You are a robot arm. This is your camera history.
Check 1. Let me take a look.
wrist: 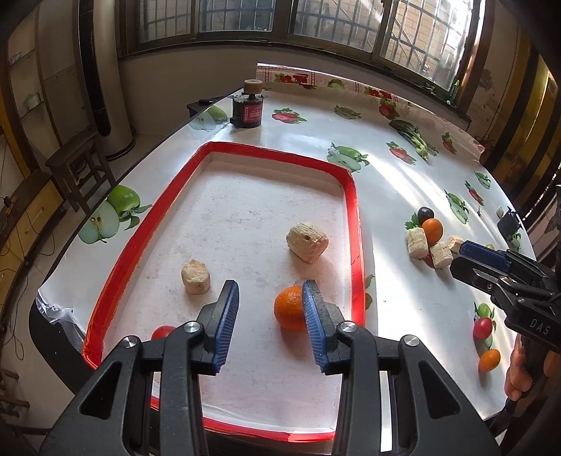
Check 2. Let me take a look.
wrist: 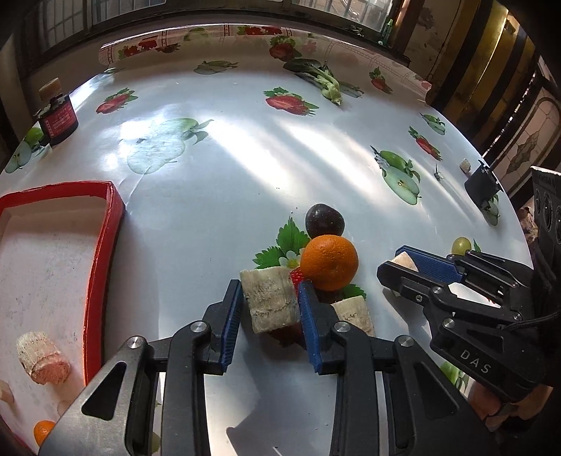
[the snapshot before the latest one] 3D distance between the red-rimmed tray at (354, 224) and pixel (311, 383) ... 0.16 metres
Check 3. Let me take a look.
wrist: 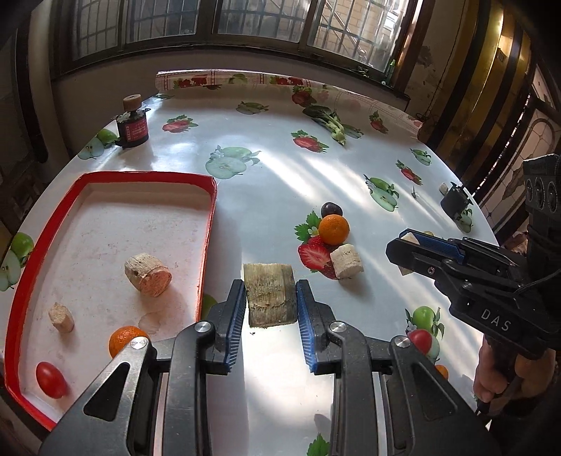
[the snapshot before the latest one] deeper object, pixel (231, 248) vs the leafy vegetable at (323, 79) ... the leafy vegetable at (323, 79)
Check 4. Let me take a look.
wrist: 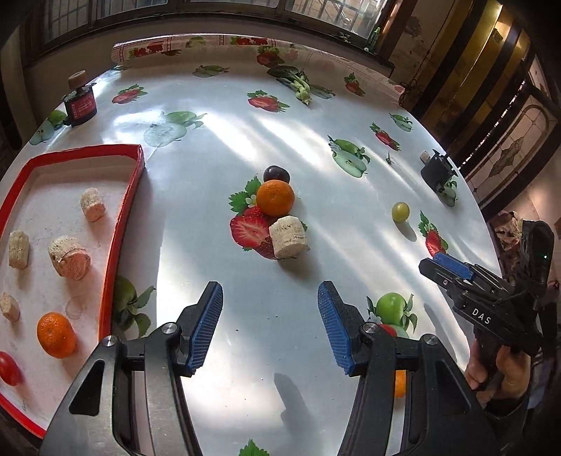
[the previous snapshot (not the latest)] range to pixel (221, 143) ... 0.35 metres
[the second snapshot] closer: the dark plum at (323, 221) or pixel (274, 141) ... the dark plum at (323, 221)
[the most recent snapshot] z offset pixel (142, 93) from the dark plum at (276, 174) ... 0.08 metres
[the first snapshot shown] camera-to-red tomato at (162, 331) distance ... 0.13 metres
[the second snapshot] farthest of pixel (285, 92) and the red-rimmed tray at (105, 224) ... pixel (285, 92)
